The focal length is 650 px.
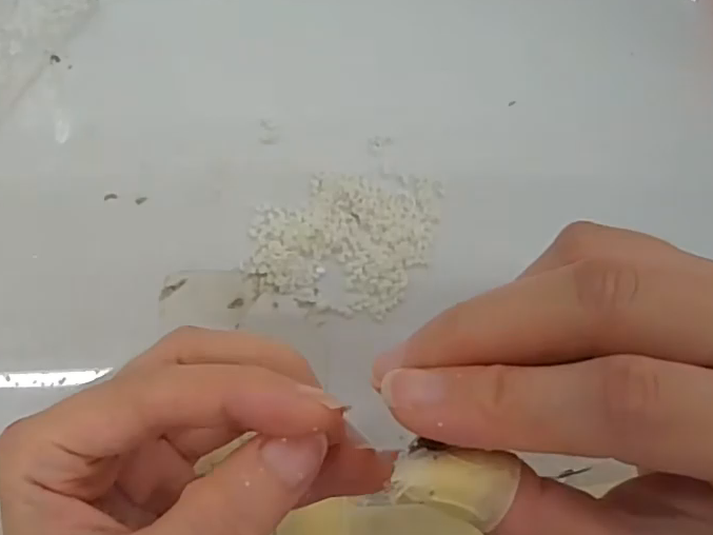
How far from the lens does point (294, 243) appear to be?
0.691 feet

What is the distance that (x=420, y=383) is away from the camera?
11.3cm

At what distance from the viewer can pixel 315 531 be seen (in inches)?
7.76

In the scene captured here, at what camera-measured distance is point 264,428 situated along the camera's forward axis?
0.120 metres

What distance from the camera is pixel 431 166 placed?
0.750ft

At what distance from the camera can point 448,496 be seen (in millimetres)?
113
